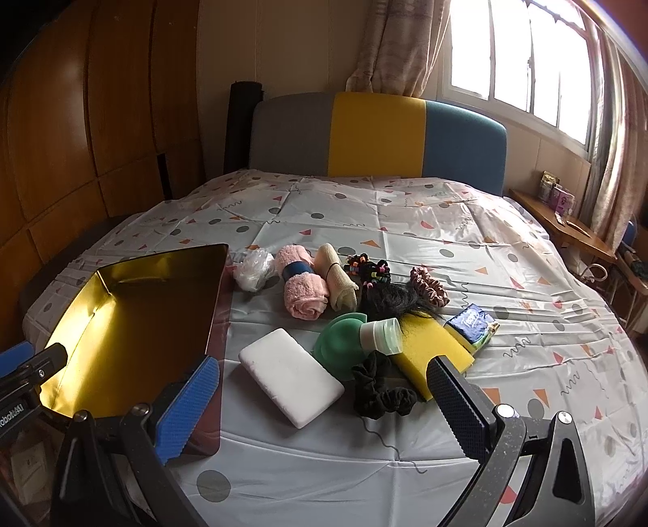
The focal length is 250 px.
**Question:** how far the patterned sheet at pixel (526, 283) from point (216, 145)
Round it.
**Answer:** 161cm

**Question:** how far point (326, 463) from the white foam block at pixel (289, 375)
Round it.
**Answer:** 9cm

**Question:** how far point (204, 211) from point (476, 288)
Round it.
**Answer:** 64cm

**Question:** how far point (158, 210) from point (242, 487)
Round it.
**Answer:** 78cm

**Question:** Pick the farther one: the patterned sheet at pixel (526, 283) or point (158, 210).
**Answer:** point (158, 210)

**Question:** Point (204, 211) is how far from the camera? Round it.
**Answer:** 58cm

